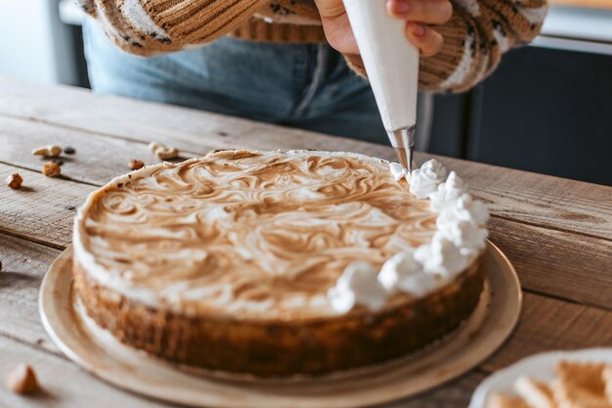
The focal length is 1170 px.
[request] Tell me which of the spot at (293, 212) and the spot at (460, 27) sits nearer to the lens.
(A) the spot at (460, 27) (B) the spot at (293, 212)
[reply] (B) the spot at (293, 212)
[request] From the camera's point of view, is the cake at (279, 259) more than 200 cm away?
(A) No (B) Yes
[reply] (A) No
[request] I need the actual distance from the cake at (279, 259) to the spot at (293, 212), not the on-screen one.
(A) 22 cm (B) 12 cm (C) 7 cm
[reply] (C) 7 cm
[request] need distance the spot at (1, 257) to the spot at (467, 287)
(A) 31 cm (B) 4 cm (C) 8 cm (D) 16 cm
[reply] (A) 31 cm
[request] what is distance of the spot at (1, 257) to the camera
(A) 77 cm (B) 356 cm (C) 165 cm (D) 766 cm
[reply] (A) 77 cm
[request] i need the depth for the spot at (467, 287)
(A) 44 cm (B) 68 cm
[reply] (B) 68 cm
